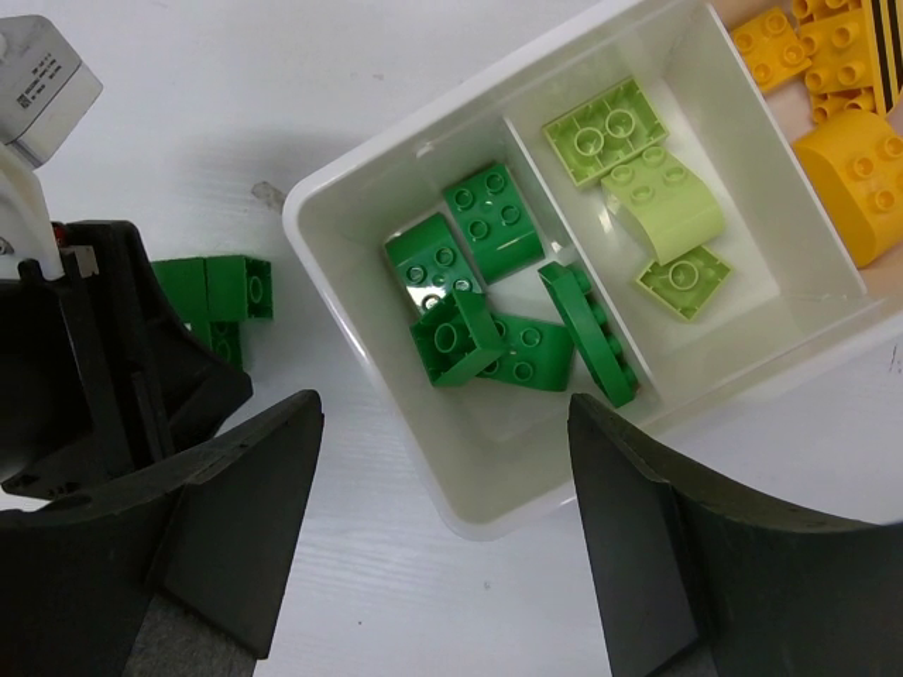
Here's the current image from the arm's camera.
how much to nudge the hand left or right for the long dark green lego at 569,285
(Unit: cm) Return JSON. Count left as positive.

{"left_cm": -4.7}

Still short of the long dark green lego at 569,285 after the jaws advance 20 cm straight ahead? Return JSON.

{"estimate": false}

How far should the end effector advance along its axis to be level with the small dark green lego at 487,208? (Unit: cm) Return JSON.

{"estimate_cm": 12.8}

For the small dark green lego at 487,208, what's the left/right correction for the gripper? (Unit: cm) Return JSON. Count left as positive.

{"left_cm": -1.6}

